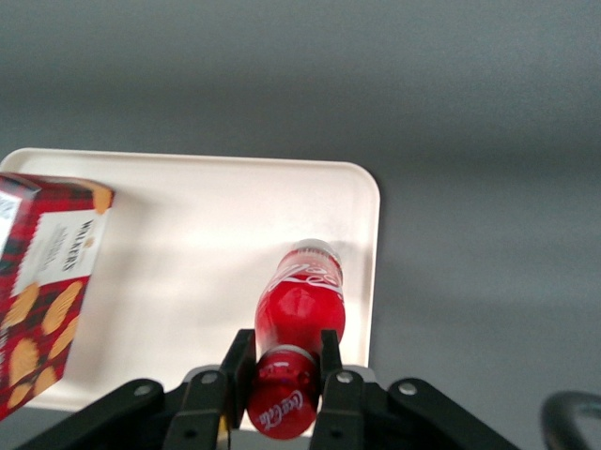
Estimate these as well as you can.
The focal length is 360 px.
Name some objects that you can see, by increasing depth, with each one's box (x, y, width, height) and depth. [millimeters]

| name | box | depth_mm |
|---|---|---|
| red shortbread box | [0, 172, 114, 247] | 290 |
| white tray | [0, 148, 379, 263] | 357 |

